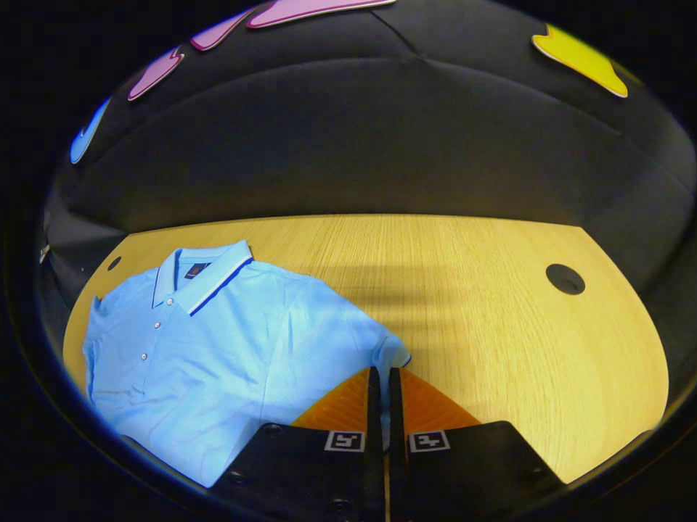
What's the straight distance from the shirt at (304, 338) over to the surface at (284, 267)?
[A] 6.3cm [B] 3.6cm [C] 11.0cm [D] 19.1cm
C
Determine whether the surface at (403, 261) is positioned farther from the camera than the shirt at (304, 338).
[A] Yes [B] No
A
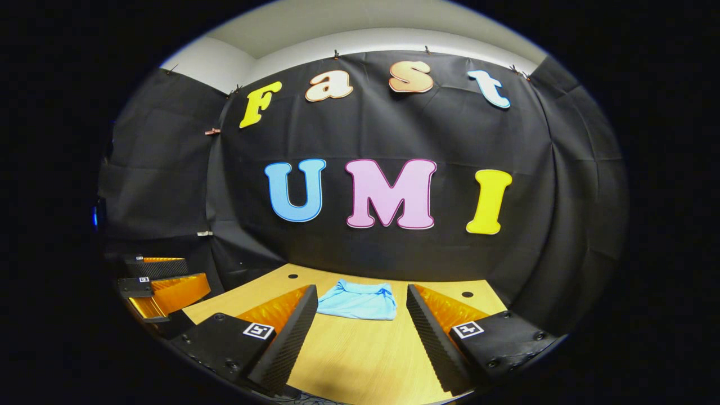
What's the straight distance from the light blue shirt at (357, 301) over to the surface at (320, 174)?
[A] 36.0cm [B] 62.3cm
B
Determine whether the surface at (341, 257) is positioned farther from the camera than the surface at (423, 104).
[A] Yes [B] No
A
